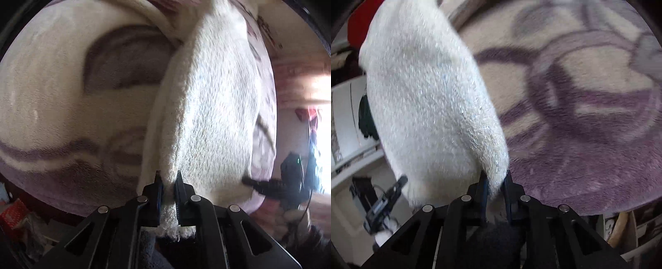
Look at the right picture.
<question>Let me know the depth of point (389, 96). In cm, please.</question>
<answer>12.5</answer>
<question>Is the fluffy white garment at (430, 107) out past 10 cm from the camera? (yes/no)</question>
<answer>Yes</answer>
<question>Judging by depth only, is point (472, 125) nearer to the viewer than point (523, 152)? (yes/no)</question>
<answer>Yes</answer>
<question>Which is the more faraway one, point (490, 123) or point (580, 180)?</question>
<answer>point (580, 180)</answer>
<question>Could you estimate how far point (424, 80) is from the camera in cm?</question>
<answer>11.5</answer>
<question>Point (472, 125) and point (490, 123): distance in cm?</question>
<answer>1.7</answer>
